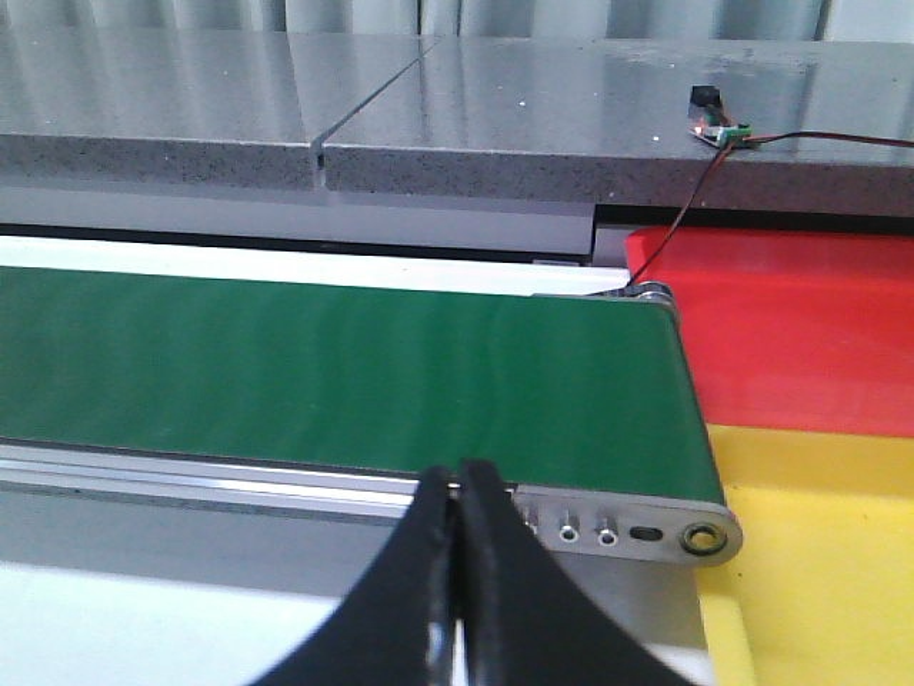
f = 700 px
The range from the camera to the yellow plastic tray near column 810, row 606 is 29 centimeters.
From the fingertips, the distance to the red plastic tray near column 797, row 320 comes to 44 centimeters.
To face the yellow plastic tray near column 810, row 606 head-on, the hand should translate 14 centimeters right and 14 centimeters down.
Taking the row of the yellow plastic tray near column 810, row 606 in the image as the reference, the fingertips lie above it.
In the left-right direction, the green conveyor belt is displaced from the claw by 5 centimeters right.
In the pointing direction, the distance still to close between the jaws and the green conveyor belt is 18 centimeters.
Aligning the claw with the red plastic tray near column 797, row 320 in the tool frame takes 23 centimeters right and 10 centimeters down.
